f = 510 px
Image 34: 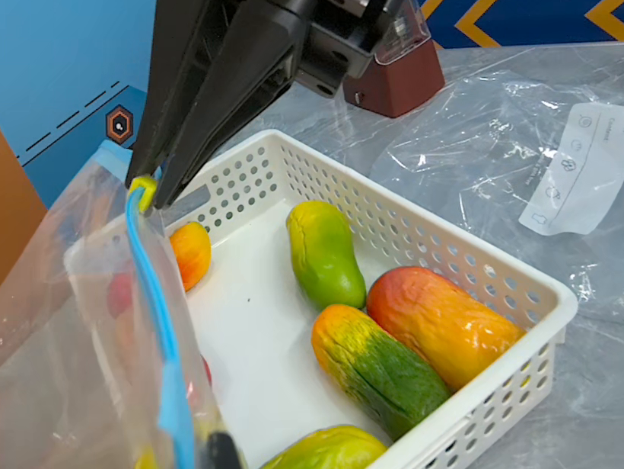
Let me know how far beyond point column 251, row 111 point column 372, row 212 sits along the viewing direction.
around 0.251 meters
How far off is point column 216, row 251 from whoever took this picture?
around 0.552 meters
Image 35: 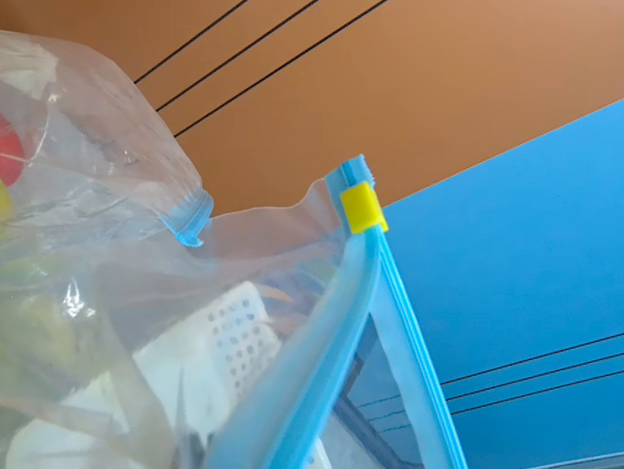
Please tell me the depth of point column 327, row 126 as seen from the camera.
around 0.561 meters
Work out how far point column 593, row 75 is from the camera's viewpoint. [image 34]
around 0.637 meters
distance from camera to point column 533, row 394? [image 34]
around 0.362 meters
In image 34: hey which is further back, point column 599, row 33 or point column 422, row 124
point column 599, row 33
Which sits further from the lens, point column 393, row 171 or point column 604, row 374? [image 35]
point column 604, row 374
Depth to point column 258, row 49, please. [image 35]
around 0.501 meters
